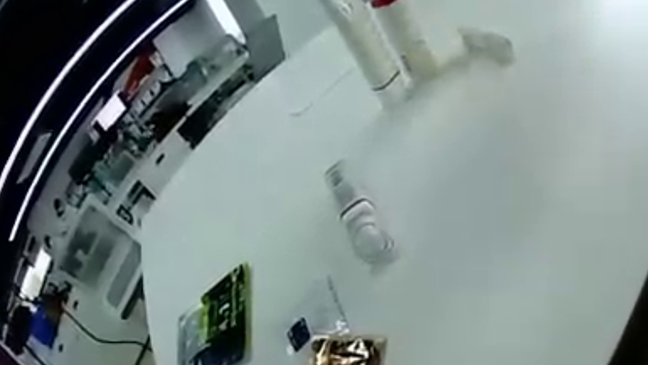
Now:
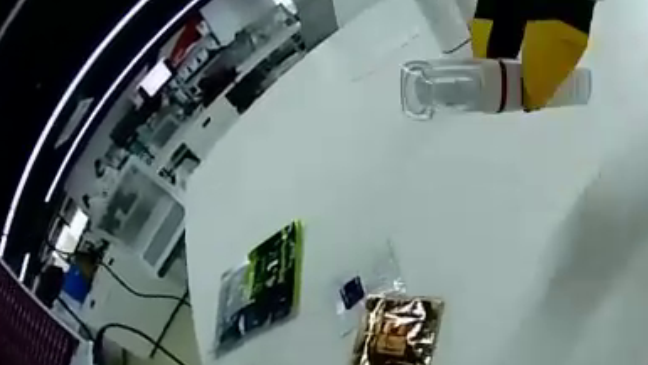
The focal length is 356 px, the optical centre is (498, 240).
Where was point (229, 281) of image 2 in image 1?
[186, 325]
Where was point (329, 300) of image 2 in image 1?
[278, 342]
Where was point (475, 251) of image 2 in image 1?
[412, 287]
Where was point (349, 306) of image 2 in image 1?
[297, 348]
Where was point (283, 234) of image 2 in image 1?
[232, 277]
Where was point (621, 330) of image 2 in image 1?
[560, 358]
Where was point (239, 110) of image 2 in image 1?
[191, 145]
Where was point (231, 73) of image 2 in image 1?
[183, 106]
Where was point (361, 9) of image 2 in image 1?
[308, 36]
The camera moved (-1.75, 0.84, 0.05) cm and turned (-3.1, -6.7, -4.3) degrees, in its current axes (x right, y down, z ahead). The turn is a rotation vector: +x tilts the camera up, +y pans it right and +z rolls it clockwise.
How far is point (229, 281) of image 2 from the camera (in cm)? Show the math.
Same point in image 1: (186, 325)
Lens distortion: too large to triangulate
Estimated depth ≈ 34.4 cm
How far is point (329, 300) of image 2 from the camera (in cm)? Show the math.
Same point in image 1: (278, 342)
Lens distortion: too large to triangulate
Estimated depth ≈ 27.4 cm
